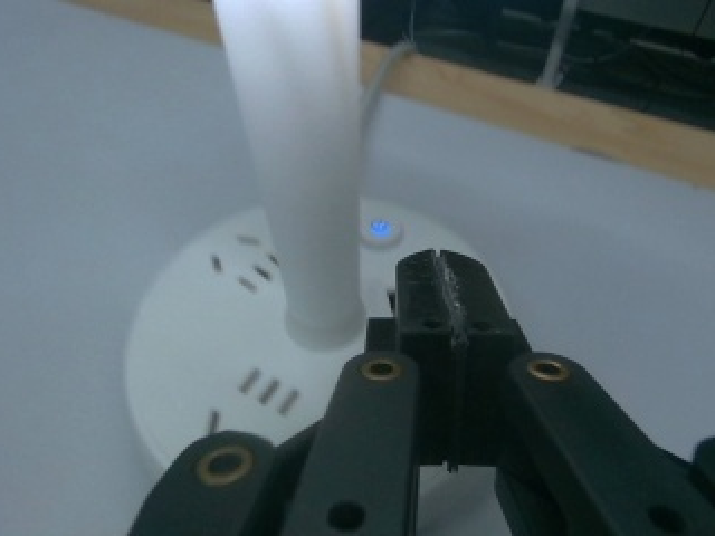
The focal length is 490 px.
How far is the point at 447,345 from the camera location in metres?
0.076

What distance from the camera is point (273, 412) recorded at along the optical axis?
127 mm

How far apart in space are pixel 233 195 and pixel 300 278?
12.2cm

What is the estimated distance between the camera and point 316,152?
3.55 inches

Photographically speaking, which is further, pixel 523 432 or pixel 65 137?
pixel 65 137

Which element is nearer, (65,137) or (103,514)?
(103,514)

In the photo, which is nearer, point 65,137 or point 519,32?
point 65,137

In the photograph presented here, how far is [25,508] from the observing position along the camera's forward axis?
141 millimetres

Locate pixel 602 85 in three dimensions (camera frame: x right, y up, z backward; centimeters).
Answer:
(79.1, 58.9, -151.5)

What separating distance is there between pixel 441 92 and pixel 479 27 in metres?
1.566

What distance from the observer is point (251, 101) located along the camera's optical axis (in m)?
0.085

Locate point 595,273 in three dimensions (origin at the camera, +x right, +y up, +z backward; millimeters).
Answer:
(101, -2, -199)

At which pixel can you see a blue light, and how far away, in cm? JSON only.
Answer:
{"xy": [383, 231], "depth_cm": 16.9}

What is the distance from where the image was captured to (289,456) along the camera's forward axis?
2.45 inches

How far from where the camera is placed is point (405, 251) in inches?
6.54

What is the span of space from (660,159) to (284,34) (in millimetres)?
290

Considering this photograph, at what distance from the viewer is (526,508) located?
0.068m

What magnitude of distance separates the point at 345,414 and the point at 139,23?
14.91 inches
